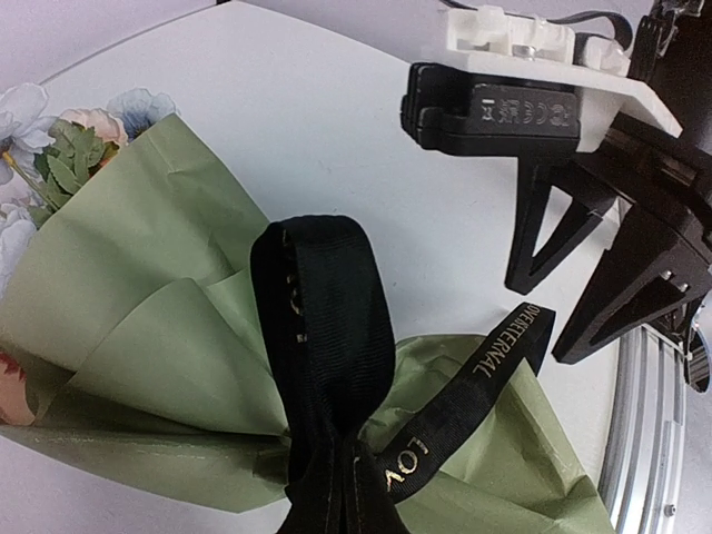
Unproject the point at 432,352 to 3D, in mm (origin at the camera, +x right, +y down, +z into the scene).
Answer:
(47, 50, 200)

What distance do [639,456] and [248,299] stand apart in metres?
0.323

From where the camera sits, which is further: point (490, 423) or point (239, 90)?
point (239, 90)

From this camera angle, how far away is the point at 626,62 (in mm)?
95

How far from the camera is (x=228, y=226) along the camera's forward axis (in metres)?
0.210

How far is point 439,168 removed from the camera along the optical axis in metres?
0.367

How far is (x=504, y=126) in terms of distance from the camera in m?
0.090

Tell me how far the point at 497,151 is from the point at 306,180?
23.8cm

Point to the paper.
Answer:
(144, 300)

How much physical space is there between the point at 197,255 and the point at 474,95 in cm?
17.2

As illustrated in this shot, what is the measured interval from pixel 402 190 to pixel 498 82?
0.251 meters

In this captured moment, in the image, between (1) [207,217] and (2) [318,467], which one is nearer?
(2) [318,467]

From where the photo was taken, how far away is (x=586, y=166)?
12.0 centimetres

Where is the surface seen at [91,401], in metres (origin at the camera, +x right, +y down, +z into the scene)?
(-0.114, 0.063, 0.135)

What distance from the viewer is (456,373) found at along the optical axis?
17.6 cm

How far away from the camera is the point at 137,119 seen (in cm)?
25.5

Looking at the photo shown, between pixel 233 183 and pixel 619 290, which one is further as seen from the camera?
pixel 233 183

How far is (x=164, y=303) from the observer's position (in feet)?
0.472
